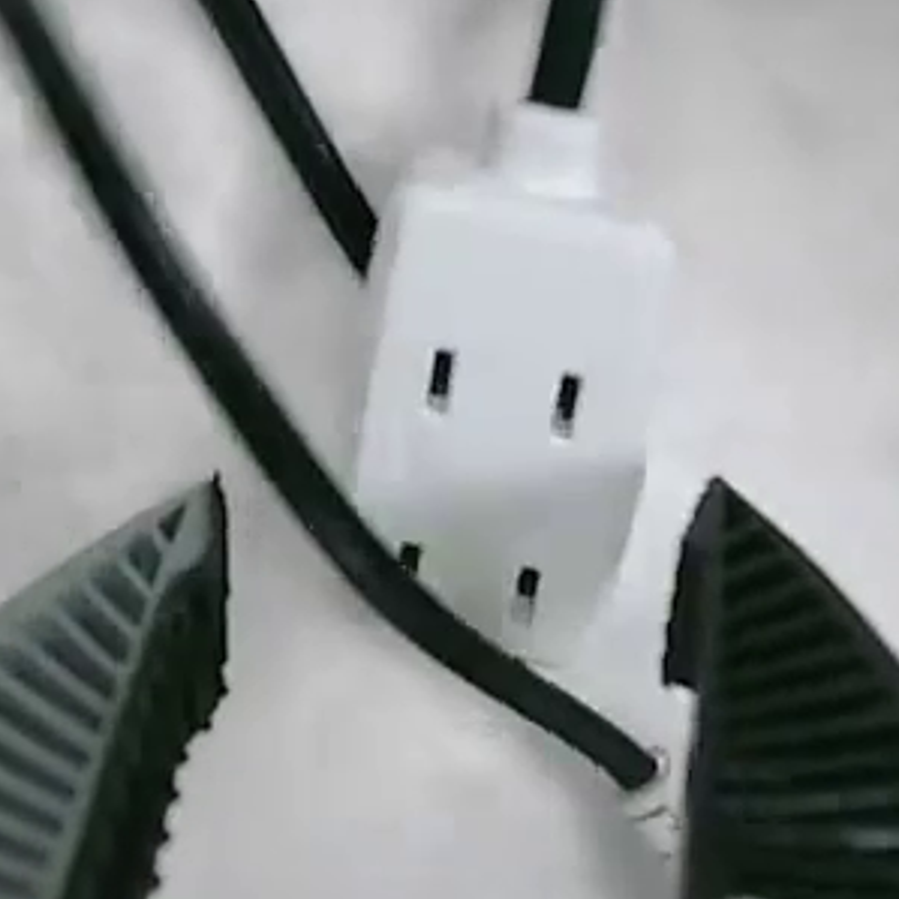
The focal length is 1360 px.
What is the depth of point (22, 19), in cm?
13.2
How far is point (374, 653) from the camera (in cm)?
15.9
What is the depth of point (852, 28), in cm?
13.1
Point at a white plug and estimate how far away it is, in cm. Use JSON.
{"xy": [521, 296], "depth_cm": 12.2}
